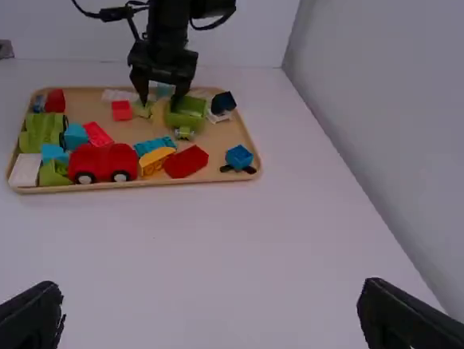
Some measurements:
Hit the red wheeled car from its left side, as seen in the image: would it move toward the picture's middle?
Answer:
yes
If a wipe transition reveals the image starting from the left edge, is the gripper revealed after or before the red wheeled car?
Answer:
after
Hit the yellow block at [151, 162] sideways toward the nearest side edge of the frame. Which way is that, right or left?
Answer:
left
